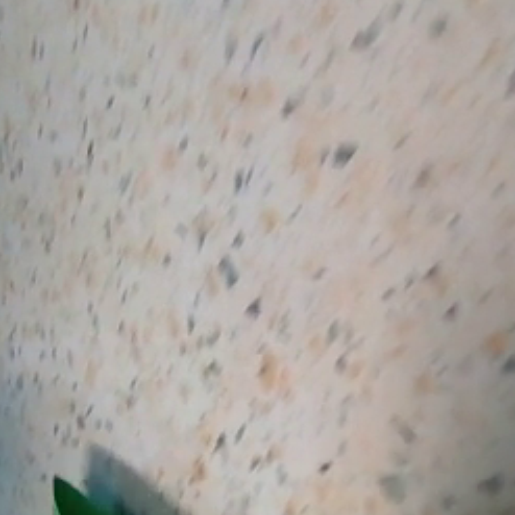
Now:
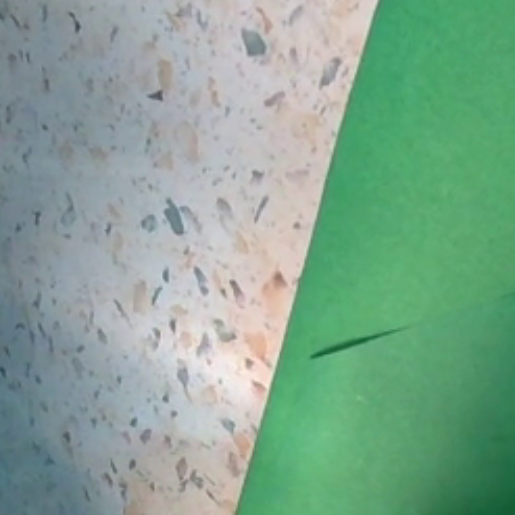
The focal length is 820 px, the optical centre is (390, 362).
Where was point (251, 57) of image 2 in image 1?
out of view
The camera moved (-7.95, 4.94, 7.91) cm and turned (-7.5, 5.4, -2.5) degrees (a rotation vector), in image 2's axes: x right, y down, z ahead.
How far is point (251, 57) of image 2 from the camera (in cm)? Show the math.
In image 1: out of view, so can't triangulate
Depth ≈ 9.4 cm
